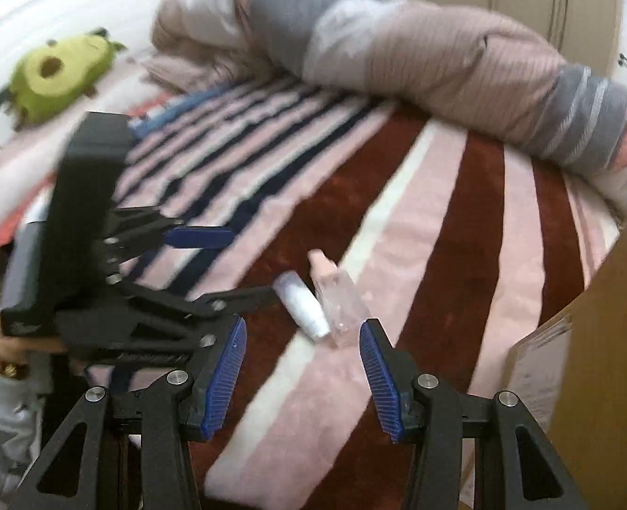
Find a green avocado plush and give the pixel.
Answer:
(57, 73)

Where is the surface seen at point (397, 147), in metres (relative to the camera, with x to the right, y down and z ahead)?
(0.129, -0.162, 0.403)

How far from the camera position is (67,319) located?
9.3cm

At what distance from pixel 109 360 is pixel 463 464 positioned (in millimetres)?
242

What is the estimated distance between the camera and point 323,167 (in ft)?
1.211

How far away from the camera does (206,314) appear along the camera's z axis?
0.146 meters

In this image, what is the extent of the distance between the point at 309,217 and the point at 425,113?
1.249 feet

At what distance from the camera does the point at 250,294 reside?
0.573ft

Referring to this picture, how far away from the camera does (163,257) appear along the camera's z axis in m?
0.285

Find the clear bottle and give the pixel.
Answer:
(339,301)

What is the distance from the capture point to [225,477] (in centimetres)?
16.1

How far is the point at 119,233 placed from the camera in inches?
6.55

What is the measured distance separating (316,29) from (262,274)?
466 mm

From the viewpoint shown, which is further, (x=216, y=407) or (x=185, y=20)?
(x=185, y=20)

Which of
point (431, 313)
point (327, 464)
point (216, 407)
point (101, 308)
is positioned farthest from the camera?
point (431, 313)

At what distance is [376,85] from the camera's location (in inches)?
18.40

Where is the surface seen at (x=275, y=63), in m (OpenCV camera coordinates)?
(-0.086, -0.457, 0.570)

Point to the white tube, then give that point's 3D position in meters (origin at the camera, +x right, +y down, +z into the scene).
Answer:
(303, 304), at (-0.008, 0.039, 0.227)

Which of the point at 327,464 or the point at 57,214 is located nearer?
the point at 57,214

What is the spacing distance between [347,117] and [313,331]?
16.12 inches
